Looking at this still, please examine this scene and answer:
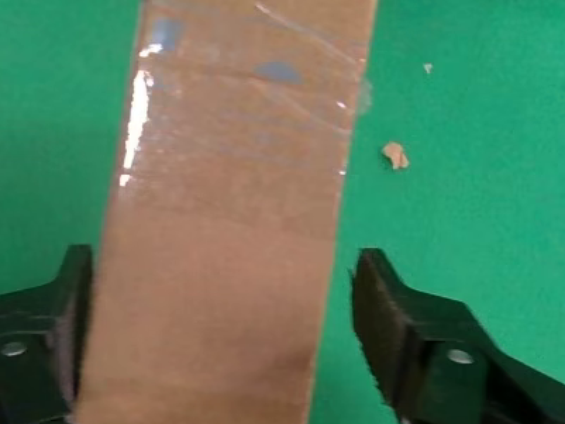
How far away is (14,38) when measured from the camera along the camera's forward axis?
385 mm

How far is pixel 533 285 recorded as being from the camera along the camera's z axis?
387 mm

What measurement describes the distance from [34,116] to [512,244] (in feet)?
1.002

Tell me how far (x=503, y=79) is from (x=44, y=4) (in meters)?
0.291

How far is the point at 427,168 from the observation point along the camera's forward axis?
1.278 ft

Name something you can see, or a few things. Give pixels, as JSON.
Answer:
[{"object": "box", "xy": [236, 159]}]

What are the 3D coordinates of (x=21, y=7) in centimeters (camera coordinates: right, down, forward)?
(-17.0, -13.4, 38.7)

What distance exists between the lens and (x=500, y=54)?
1.315 feet

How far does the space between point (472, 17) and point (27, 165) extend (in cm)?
29.1

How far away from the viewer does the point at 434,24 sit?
1.306 ft

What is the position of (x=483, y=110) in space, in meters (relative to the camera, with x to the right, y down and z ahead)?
(0.119, -0.060, 0.396)

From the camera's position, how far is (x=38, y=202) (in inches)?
14.77

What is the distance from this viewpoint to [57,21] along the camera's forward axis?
0.387 meters

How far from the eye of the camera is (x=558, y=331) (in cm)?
38.5
